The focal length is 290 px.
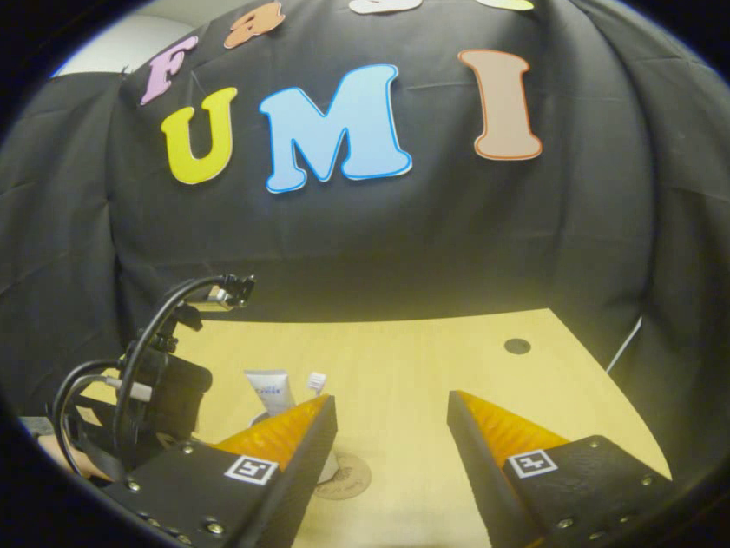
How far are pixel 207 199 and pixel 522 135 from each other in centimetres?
82.2

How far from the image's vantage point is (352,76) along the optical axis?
47.9 cm

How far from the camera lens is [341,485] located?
0.258m

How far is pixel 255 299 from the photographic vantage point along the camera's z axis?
2.514ft

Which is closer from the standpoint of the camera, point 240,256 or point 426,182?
point 426,182

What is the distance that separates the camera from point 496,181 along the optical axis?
0.491 meters

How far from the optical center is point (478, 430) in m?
0.096

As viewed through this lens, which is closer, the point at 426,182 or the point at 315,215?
the point at 426,182

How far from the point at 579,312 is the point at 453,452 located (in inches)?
19.83

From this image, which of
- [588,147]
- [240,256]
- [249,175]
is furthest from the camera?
[240,256]

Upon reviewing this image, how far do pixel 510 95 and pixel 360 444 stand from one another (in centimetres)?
75.0

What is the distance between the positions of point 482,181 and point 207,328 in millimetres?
808

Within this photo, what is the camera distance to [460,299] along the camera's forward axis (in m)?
0.625

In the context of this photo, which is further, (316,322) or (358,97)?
(316,322)

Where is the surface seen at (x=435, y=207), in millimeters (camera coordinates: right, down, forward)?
(143, -157, 549)

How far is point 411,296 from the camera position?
65.1 centimetres

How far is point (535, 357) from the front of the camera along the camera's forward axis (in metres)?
0.445

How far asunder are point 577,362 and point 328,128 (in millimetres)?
758

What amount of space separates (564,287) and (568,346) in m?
0.169

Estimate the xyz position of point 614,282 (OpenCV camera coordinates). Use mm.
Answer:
(599, 21, 474)

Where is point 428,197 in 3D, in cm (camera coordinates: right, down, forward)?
(12.7, -17.8, 54.3)

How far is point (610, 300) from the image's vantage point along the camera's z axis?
0.494m

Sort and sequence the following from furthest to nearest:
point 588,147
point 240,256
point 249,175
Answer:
point 240,256, point 249,175, point 588,147
